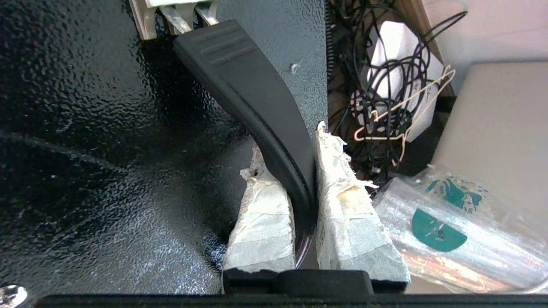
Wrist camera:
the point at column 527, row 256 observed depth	45 centimetres
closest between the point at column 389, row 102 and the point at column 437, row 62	The point at column 389, row 102
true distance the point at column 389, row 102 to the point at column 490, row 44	35 centimetres
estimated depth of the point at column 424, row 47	72 centimetres
